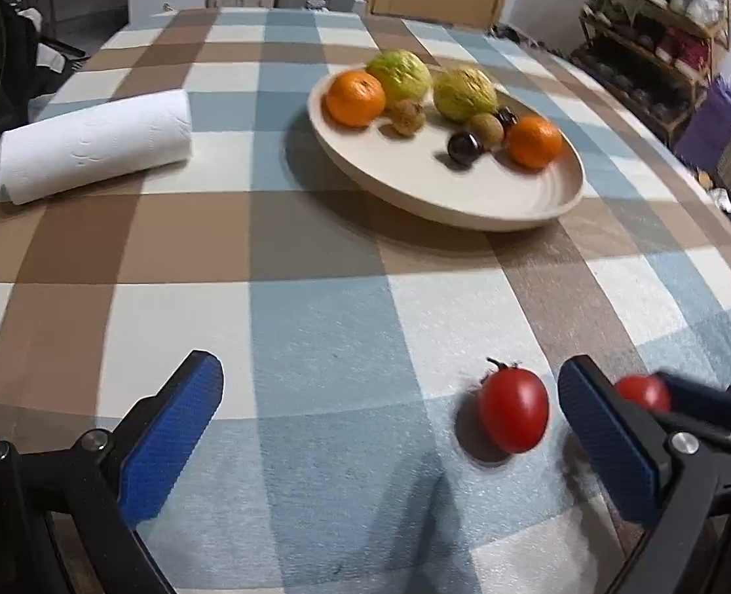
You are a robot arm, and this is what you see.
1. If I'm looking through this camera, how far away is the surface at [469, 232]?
The camera is 0.223 m from the surface at [469, 232].
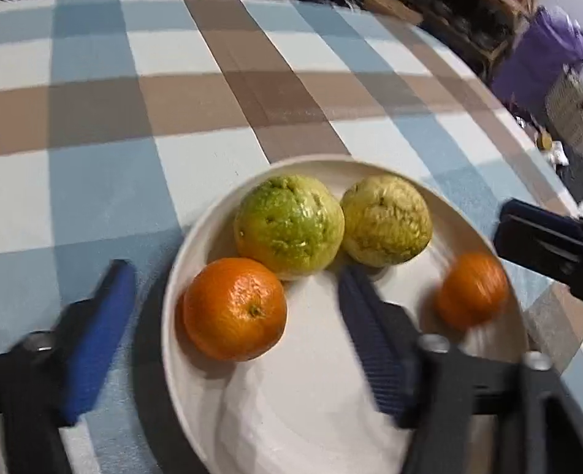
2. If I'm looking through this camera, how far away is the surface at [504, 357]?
The camera is 0.192 m from the surface at [504, 357].
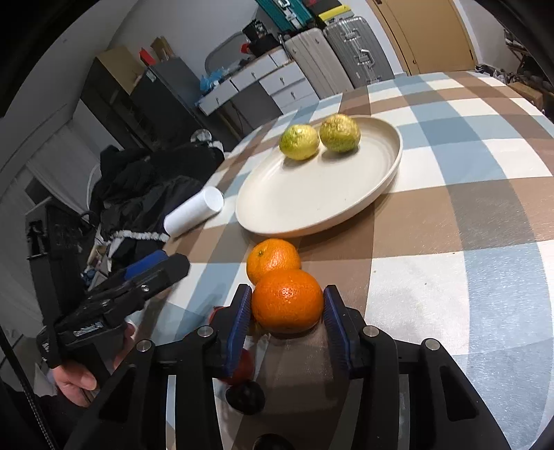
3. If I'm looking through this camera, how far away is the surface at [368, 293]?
The camera is 0.130 m from the surface at [368, 293].
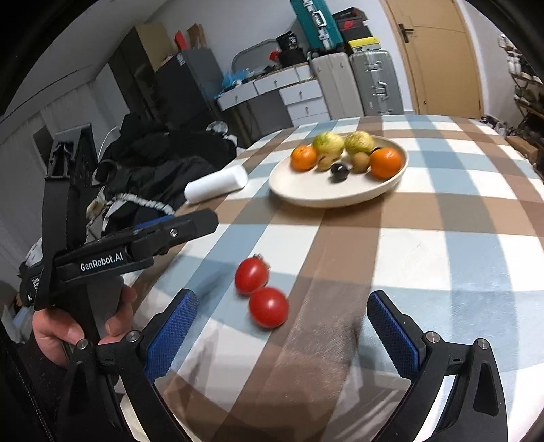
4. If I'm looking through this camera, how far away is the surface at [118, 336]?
The camera is 0.121 m from the surface at [118, 336].
